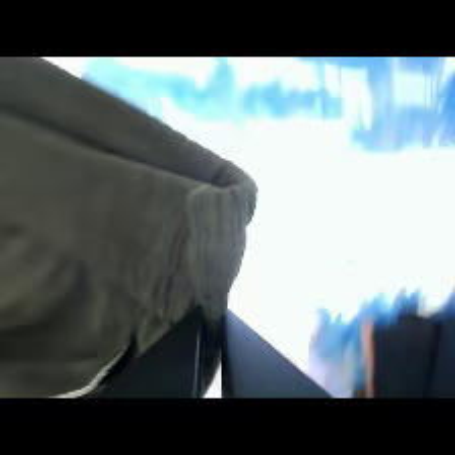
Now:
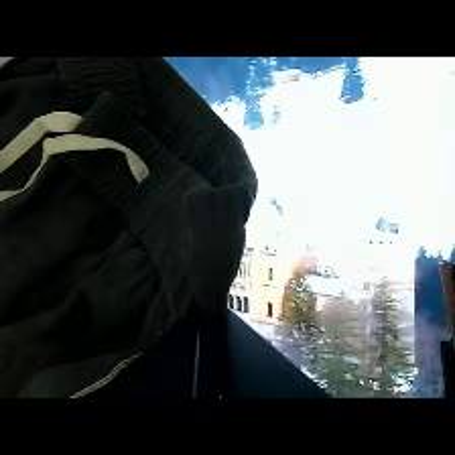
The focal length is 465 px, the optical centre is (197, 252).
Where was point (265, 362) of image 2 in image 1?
on the gripper
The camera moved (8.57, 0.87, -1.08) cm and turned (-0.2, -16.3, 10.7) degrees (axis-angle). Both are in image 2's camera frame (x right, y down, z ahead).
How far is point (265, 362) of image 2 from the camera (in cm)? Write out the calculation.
In image 1: it moves with the camera, so can't triangulate
Estimated depth ≈ 11.8 cm
